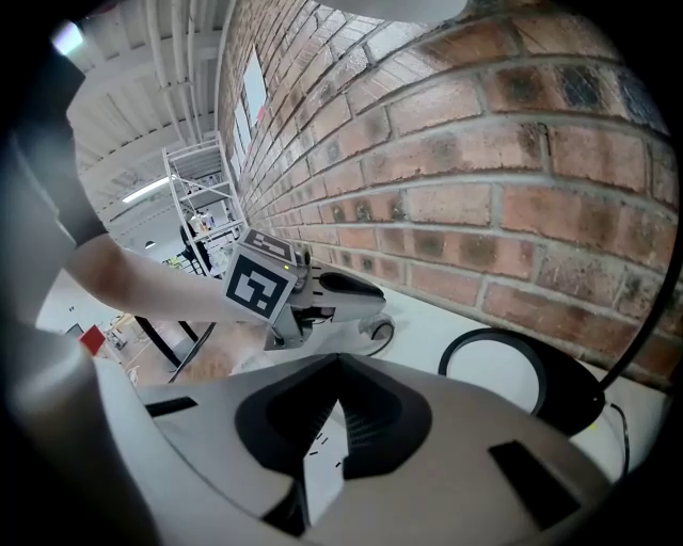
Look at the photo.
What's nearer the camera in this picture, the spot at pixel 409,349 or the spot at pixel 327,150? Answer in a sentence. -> The spot at pixel 409,349 is in front.
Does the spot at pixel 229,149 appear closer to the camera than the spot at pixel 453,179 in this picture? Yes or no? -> no
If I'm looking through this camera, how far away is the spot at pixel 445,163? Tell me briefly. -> 14.7 centimetres from the camera.
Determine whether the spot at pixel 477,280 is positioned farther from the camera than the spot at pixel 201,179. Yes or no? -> no
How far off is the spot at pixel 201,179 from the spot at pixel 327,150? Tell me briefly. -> Approximately 255.1 centimetres.
